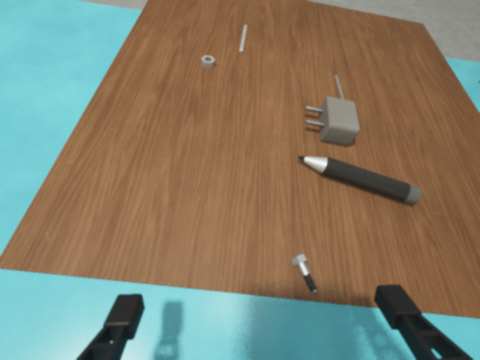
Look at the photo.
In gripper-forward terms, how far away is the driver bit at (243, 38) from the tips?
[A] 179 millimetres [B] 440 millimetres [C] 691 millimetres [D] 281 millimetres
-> [D] 281 millimetres
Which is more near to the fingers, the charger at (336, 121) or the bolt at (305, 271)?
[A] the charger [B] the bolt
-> [B] the bolt
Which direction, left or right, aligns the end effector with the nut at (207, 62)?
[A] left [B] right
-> [A] left
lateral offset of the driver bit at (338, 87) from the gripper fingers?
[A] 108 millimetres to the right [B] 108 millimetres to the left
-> [A] 108 millimetres to the right
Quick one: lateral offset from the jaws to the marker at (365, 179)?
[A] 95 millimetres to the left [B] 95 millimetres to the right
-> [B] 95 millimetres to the right
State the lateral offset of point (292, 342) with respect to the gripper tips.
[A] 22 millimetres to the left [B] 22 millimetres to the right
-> [B] 22 millimetres to the right
